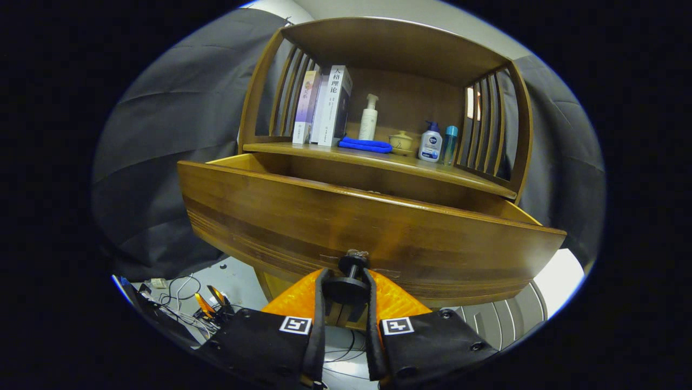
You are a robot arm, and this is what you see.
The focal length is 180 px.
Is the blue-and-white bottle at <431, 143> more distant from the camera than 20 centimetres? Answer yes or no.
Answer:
Yes
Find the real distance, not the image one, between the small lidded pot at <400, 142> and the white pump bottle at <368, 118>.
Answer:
Around 11.9 centimetres
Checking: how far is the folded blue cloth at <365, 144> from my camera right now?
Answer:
Around 41.9 centimetres
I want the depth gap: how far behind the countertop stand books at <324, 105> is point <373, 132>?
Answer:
Around 10.0 centimetres
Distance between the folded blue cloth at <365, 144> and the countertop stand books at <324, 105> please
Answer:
Around 15.3 centimetres
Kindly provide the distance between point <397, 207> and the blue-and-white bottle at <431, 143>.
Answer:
Around 42.1 centimetres
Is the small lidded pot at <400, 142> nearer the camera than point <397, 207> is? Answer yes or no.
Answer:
No
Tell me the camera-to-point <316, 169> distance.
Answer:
Around 41.2 centimetres
